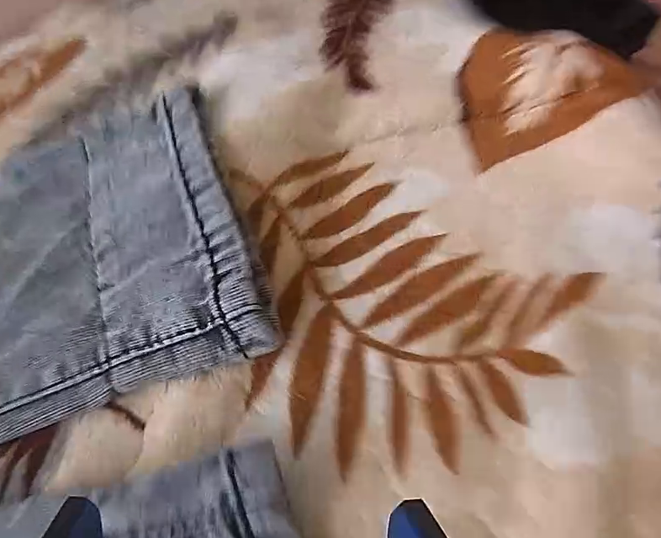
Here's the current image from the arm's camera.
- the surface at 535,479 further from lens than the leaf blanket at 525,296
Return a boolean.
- False
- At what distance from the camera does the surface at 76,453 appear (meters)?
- 0.162 m
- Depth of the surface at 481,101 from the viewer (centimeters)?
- 26.4 cm
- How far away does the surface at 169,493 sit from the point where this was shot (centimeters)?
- 14.6 cm
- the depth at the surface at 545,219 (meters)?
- 0.219 m
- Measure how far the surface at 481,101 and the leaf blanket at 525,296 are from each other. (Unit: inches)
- 4.8 in
